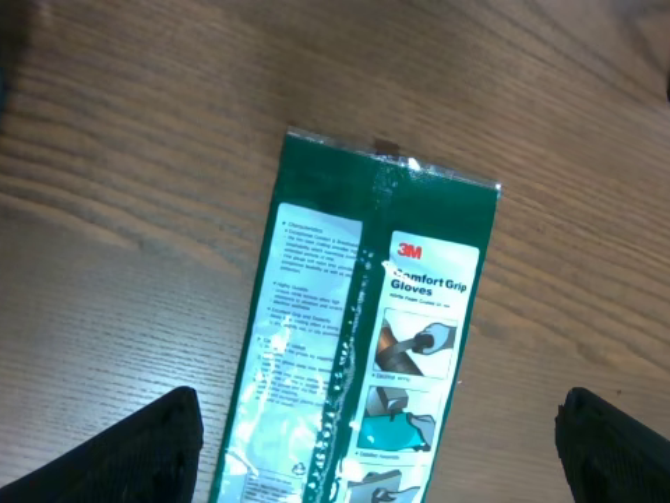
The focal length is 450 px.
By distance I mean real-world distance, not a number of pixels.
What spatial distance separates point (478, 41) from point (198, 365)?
0.884 feet

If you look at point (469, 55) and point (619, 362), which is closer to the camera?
point (469, 55)

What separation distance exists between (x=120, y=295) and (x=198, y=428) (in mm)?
193

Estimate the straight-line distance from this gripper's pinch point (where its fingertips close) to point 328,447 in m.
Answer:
0.198

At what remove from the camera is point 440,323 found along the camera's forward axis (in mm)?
283

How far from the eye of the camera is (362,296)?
0.897ft

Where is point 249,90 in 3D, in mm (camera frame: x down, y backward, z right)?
(-94, -271, -49)

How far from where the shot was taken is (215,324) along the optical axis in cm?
27.8

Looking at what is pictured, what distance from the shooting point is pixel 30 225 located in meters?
0.260

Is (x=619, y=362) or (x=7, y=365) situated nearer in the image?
(x=7, y=365)

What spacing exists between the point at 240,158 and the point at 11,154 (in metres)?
0.117

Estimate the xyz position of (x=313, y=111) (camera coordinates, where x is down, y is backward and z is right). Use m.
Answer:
(-0.085, -0.277, -0.012)

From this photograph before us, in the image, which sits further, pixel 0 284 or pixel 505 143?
pixel 505 143

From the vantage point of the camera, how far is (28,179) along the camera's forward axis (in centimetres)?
25.8

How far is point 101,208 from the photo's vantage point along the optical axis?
265 mm

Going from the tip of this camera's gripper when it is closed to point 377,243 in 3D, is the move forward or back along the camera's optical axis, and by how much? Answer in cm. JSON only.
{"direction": "forward", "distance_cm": 18.0}

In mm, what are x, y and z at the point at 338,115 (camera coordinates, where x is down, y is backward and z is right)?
(-83, -279, 3)

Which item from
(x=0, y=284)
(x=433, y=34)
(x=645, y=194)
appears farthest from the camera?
(x=645, y=194)

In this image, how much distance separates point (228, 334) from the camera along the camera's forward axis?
0.279 metres

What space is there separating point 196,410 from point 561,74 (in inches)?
12.39

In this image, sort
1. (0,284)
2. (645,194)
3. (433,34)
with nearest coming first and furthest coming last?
(0,284) < (433,34) < (645,194)

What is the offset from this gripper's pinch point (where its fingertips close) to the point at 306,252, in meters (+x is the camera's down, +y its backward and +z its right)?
(-0.033, -0.176, -0.024)

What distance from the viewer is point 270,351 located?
0.271 m

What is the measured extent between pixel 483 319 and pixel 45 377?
26.6 cm

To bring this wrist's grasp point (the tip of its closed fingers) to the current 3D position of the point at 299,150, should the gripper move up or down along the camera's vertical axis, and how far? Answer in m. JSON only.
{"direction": "up", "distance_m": 0.094}

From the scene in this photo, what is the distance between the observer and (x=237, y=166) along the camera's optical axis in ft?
0.896

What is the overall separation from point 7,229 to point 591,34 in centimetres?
38.3
